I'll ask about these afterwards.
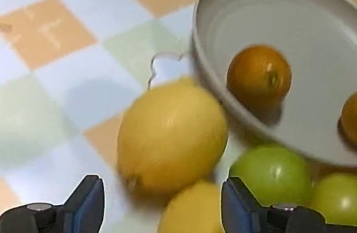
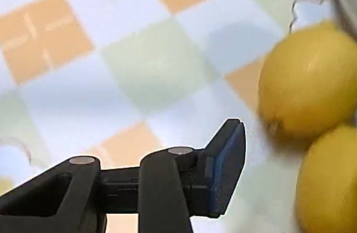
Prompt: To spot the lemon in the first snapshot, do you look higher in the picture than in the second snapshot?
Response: No.

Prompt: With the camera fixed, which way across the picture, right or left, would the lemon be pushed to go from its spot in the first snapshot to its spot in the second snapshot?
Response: Right.

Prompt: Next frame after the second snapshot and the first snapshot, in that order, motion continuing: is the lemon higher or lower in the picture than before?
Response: Lower.

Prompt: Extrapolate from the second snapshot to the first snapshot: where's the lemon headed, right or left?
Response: Left.

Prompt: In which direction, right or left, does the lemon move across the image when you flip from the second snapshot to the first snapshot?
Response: Left.

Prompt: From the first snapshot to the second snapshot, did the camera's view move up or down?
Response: Down.

